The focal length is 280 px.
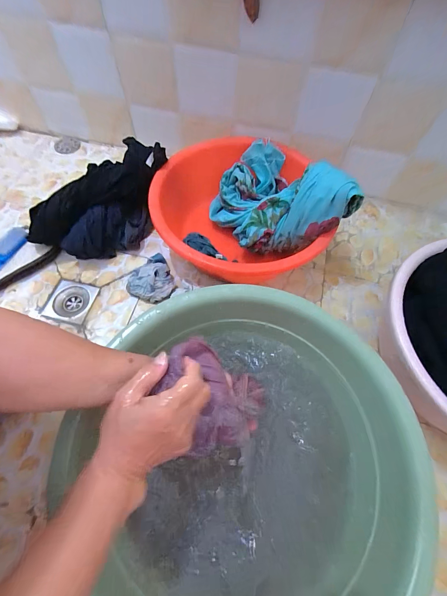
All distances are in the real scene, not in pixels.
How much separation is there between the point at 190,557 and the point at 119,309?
0.434 m

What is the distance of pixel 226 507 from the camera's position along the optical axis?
15.15 inches

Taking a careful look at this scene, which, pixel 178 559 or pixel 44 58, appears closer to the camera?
pixel 178 559

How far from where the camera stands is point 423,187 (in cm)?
72.4

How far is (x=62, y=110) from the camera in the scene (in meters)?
0.724

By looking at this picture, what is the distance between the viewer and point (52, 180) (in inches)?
29.02

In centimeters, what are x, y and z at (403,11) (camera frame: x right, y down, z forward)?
(31.1, -49.4, 47.7)

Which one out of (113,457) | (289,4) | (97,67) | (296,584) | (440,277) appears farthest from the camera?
(97,67)

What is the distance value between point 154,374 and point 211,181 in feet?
1.731

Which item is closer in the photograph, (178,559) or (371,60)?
(178,559)

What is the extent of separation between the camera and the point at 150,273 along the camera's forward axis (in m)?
0.589

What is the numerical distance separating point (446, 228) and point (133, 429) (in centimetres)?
86.8

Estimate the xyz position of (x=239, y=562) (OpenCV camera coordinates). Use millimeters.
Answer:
(20, 336, 351)

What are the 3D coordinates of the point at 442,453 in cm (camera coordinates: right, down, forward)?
(38.2, 27.1, 48.3)

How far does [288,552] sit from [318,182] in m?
0.571

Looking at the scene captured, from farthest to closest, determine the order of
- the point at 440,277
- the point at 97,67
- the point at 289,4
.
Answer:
the point at 97,67, the point at 289,4, the point at 440,277

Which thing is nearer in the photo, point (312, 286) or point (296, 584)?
point (296, 584)

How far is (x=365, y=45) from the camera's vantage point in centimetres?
53.1

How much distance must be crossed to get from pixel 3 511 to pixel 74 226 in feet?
1.690

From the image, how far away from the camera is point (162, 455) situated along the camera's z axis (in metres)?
0.280

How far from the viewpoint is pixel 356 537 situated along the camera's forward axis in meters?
0.375

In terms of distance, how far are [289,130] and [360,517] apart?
0.791 m

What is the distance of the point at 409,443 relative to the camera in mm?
364
